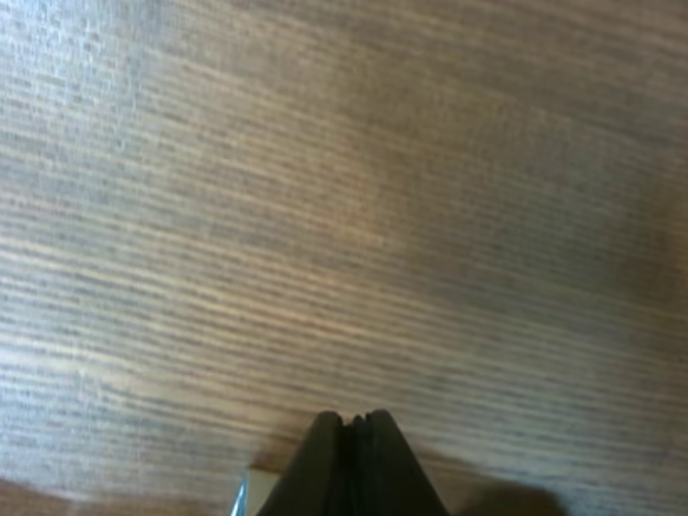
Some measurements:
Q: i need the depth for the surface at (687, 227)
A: 13.9 centimeters
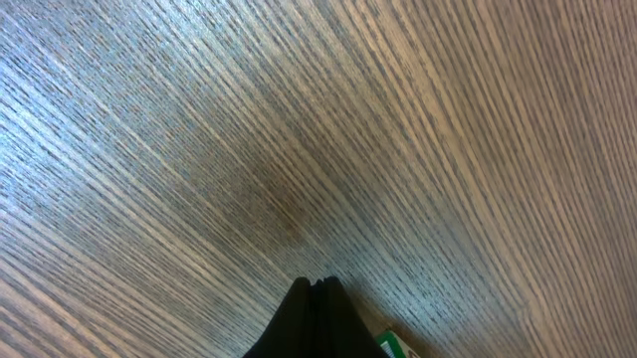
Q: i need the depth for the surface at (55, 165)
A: 8.7 centimeters
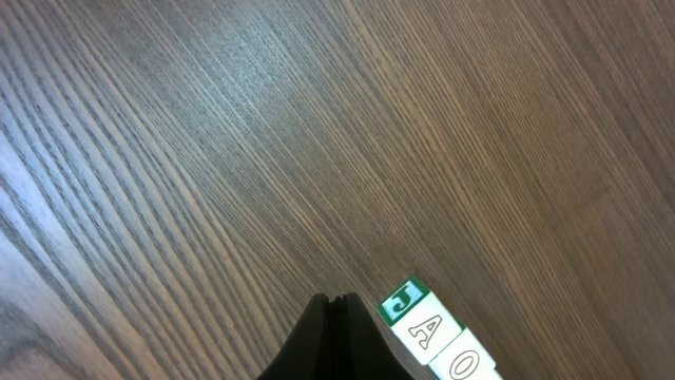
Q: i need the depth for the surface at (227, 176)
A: 19.2 centimeters
